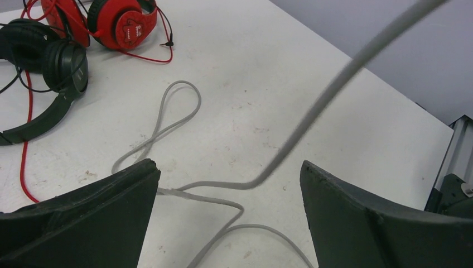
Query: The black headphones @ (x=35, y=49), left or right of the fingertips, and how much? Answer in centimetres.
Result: Something like 26.3 cm left.
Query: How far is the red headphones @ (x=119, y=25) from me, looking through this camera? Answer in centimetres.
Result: That's 35.5 cm.
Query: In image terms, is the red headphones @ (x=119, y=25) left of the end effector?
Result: Yes
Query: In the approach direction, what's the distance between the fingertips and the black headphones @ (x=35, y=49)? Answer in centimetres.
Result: About 20.5 cm.
